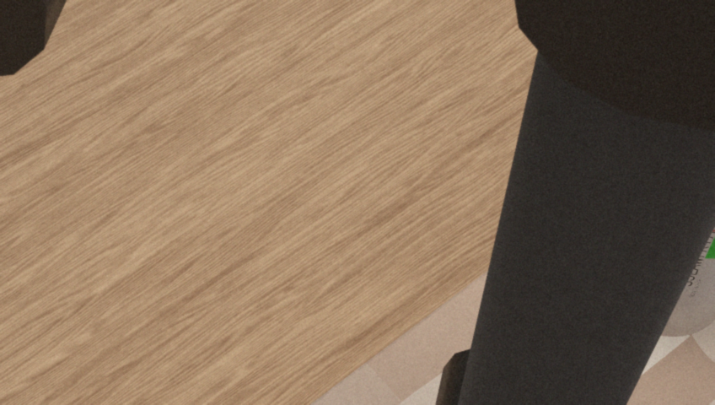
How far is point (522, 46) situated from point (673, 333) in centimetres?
99.7

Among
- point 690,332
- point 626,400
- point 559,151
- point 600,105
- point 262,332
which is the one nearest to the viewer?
point 600,105

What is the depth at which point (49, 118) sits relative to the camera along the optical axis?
1.699 meters

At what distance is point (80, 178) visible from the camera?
165.1 centimetres

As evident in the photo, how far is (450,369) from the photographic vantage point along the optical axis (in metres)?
0.686

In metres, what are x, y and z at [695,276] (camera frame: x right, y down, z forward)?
(0.193, 0.042, 0.755)

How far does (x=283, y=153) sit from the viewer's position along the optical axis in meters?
1.674

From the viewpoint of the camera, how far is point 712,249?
0.729 metres

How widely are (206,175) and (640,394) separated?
94.1 cm

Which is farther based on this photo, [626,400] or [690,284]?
[690,284]

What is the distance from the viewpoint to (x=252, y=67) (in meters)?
1.747

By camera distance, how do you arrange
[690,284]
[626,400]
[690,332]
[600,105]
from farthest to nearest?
[690,332]
[690,284]
[626,400]
[600,105]

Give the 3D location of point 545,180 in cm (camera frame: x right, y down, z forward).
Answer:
(5.8, -0.7, 40.9)

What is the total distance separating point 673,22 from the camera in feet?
0.987

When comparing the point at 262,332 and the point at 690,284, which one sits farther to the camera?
the point at 262,332

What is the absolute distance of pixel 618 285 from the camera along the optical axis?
433 mm

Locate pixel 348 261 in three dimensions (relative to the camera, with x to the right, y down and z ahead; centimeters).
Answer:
(-1.1, 7.1, 159.2)

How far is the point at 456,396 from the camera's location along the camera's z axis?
0.669m

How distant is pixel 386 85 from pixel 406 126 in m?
0.070

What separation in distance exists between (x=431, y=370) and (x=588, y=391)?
0.307 m

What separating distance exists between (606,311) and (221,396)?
42.91 inches

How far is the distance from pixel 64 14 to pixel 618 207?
1499mm
